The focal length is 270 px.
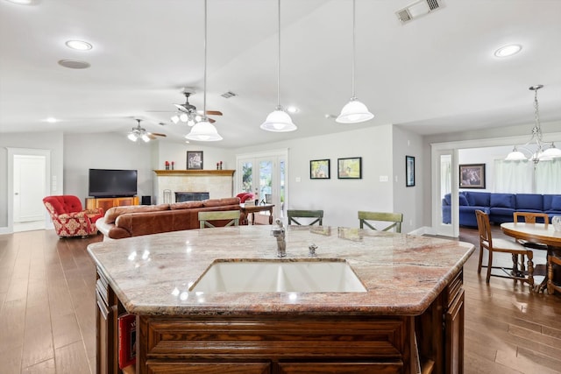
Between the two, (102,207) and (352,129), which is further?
(102,207)

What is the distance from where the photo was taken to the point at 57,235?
20.0 ft

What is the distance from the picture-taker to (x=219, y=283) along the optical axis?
142 cm

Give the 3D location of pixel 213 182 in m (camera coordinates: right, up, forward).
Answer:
(-2.27, 0.15, 9.09)

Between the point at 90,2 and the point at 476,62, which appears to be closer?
the point at 90,2

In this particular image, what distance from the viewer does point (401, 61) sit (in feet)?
10.6

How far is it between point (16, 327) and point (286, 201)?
564 cm

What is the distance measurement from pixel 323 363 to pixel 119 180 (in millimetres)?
8932

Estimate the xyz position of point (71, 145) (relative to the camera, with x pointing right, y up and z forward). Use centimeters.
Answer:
(-605, 119, 779)

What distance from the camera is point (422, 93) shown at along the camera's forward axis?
3902 millimetres

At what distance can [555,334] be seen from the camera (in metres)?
2.18

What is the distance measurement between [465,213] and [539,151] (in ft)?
11.5

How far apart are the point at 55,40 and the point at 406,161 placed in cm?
562

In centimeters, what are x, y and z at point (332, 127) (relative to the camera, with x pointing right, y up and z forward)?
(111, 127, 573)

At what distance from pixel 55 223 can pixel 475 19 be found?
7.64m

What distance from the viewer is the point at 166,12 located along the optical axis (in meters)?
2.14

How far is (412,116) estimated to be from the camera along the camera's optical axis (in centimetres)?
468

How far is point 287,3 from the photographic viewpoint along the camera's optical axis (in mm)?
2273

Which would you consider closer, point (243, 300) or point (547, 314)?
point (243, 300)

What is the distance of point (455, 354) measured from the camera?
1310 millimetres

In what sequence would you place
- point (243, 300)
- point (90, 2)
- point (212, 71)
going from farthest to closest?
point (212, 71) > point (90, 2) > point (243, 300)

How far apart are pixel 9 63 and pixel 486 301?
17.9 ft

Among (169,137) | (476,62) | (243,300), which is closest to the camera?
(243,300)
